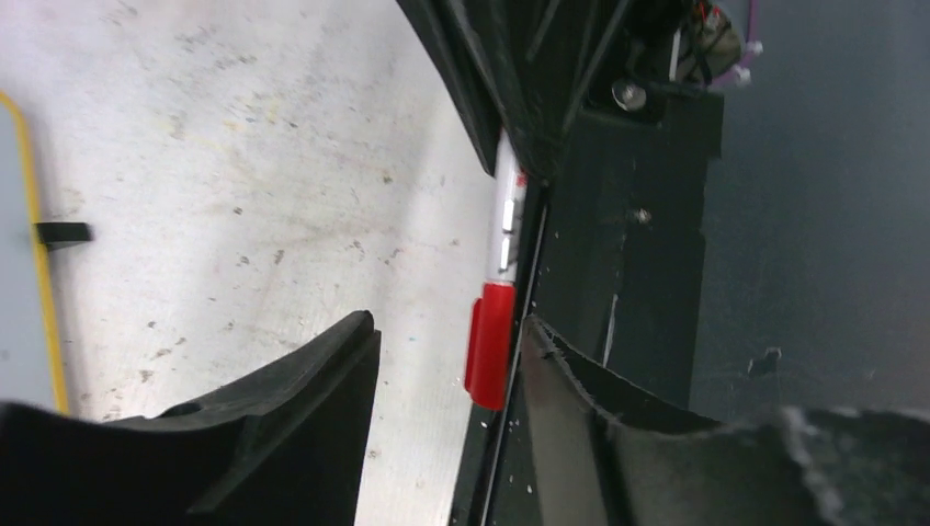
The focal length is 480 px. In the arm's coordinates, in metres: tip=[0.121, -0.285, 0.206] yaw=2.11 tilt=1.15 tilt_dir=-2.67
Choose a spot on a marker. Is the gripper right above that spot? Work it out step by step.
Marker: pixel (492, 311)
Where the gripper would land: (414, 361)
Error right in the image: about 0.016 m
Error up in the image: about 0.005 m
Image right, in the arm's axes = (cos(yaw), sin(yaw)) = (cos(2.11), sin(2.11)) = (-0.513, 0.858)
Image up, in the arm's axes = (-sin(yaw), cos(yaw)) = (-0.858, -0.513)
Move = error right * image right + error up * image up = 0.016 * (-0.513, 0.858) + 0.005 * (-0.858, -0.513) = (-0.012, 0.011) m
Target = tip + move = (0.121, -0.285) + (-0.012, 0.011) = (0.109, -0.274) m
Distance to move = sqrt((-0.012)^2 + 0.011^2) = 0.016 m
Lined up (within 0.02 m)? 0.016 < 0.02, so yes
